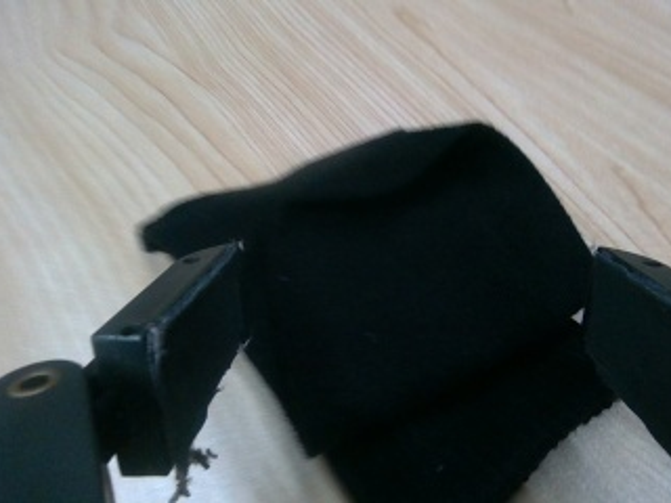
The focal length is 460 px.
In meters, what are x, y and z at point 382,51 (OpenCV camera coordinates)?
(0.020, -0.084, 0.191)

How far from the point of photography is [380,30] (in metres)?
0.198

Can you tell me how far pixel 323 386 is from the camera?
4.00 inches

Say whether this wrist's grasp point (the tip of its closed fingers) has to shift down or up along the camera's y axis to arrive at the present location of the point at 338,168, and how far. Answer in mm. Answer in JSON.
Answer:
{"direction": "up", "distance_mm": 34}

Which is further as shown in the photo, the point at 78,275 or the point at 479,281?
the point at 78,275

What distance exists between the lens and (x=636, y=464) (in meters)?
0.105

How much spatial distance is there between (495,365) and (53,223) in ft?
0.492

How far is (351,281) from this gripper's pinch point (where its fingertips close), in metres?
0.016

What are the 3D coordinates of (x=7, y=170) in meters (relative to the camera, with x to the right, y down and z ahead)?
(-0.121, -0.030, 0.176)

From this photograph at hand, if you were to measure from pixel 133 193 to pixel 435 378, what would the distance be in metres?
0.123

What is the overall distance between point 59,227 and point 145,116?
0.178ft

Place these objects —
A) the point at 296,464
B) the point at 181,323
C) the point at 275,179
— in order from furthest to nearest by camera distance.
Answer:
the point at 275,179 → the point at 296,464 → the point at 181,323

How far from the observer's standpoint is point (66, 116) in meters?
0.189

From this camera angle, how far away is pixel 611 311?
3.19 inches

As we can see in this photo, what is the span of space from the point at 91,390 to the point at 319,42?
0.571 feet

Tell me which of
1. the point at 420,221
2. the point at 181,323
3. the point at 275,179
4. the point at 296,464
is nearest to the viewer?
the point at 181,323

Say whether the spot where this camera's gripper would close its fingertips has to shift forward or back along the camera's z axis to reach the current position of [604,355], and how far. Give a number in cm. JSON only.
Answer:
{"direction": "back", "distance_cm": 2.8}

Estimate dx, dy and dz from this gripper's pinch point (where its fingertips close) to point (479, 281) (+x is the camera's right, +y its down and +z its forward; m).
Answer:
(0.021, 0.002, 0.007)

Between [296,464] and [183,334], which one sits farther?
[296,464]

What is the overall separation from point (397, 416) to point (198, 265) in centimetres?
5.2

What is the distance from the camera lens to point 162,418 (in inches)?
2.63

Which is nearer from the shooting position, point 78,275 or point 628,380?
point 628,380

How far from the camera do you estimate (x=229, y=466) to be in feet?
0.381

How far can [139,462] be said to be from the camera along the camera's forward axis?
0.069 metres

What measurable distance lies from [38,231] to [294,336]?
106mm

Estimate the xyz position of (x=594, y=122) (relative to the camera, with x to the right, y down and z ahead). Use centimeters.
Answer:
(9.5, -4.7, 16.0)

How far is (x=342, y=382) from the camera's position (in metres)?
0.101
